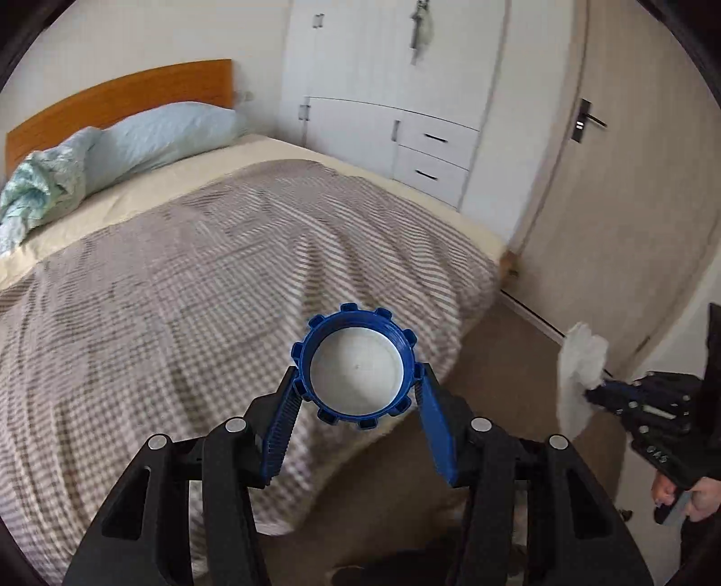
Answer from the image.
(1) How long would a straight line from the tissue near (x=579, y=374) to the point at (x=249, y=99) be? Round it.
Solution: From the tissue near (x=579, y=374) to the point at (x=249, y=99) it is 238 cm.
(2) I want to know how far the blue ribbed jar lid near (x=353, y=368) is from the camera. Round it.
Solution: The camera's distance to the blue ribbed jar lid near (x=353, y=368) comes out to 13 cm.
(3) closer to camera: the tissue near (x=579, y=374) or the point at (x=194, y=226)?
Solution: Out of the tissue near (x=579, y=374) and the point at (x=194, y=226), closest to the camera is the tissue near (x=579, y=374).
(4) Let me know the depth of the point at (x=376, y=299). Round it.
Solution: From where the picture was taken, the point at (x=376, y=299) is about 45 cm away.
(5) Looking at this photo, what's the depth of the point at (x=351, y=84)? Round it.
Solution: From the look of it, the point at (x=351, y=84) is 127 cm from the camera.
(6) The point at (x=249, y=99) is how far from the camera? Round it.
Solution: Seen from the camera, the point at (x=249, y=99) lies at a depth of 159 cm.
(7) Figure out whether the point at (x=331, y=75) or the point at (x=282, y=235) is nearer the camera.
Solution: Of the point at (x=282, y=235) and the point at (x=331, y=75), the lower depth value goes to the point at (x=282, y=235).
